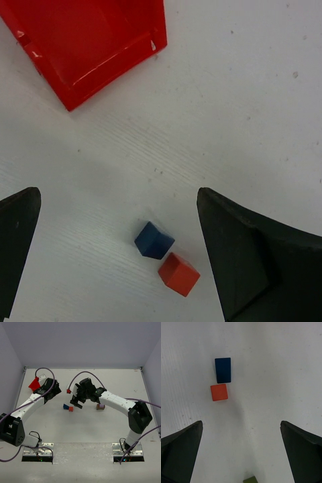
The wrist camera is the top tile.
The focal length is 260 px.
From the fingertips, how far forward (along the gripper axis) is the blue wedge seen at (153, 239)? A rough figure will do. 4 centimeters or so.
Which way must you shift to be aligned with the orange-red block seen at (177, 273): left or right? Confirmed: right.
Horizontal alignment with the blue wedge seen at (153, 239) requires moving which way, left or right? Going by the photo, right.
